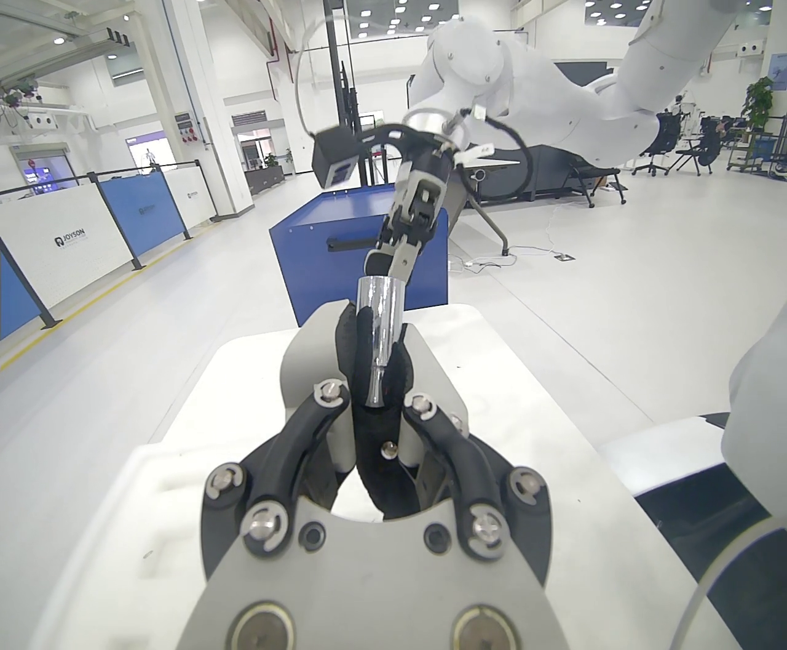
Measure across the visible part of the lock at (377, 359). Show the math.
True size ≈ 5.5 cm
Edges: (375, 407), (381, 275)
Size in the image = sqrt((381 - 375)^2 + (407 - 275)^2) = 132 px
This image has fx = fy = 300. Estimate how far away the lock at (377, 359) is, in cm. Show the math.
Distance = focal length * true size / size in the image = 300 * 5.5 / 132 = 12.5 cm
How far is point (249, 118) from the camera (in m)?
5.97
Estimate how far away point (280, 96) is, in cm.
589.3
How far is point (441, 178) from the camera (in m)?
0.31
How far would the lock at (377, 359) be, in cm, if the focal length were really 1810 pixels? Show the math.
Distance = focal length * true size / size in the image = 1810 * 5.5 / 132 = 75.4 cm
